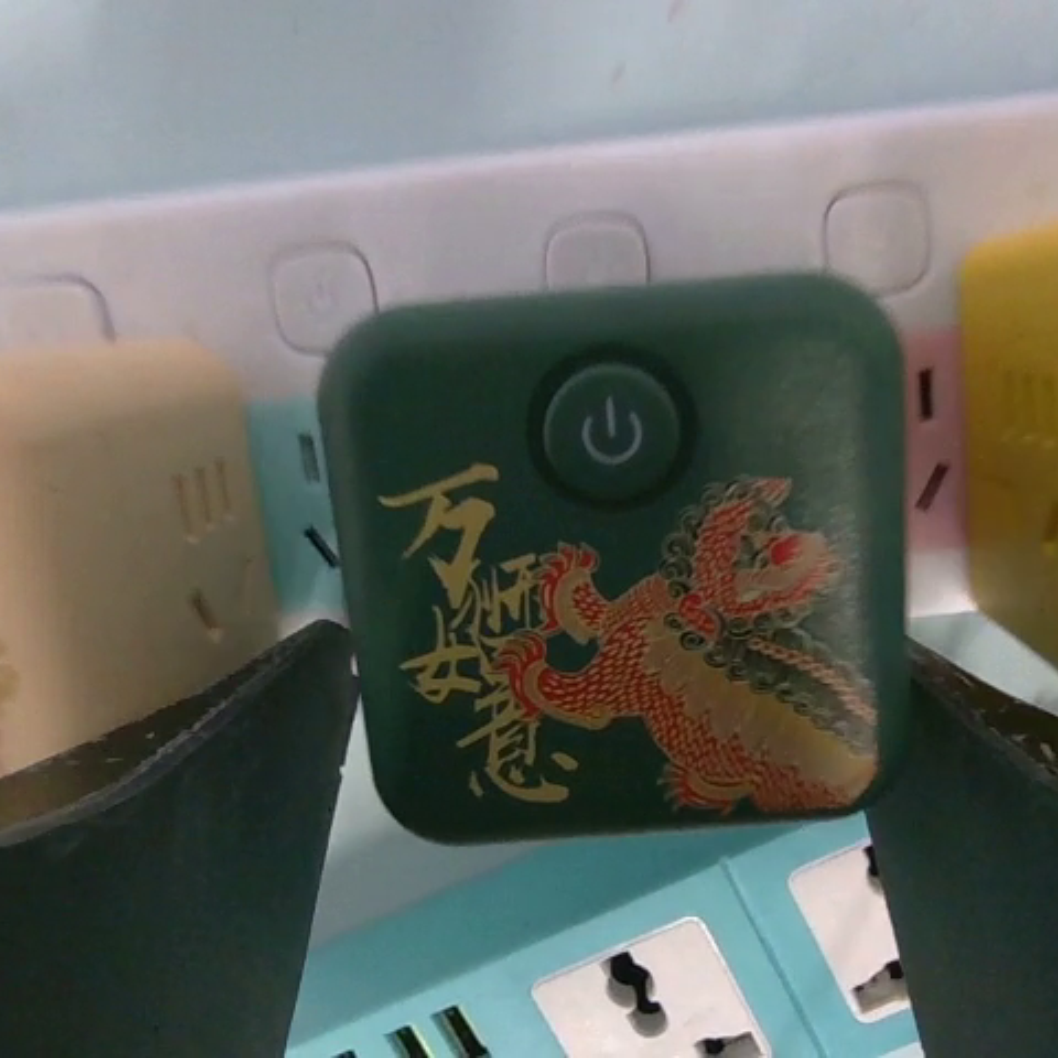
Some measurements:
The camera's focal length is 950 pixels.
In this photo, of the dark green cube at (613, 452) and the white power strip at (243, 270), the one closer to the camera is the dark green cube.
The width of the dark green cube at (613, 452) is 5.4 cm.
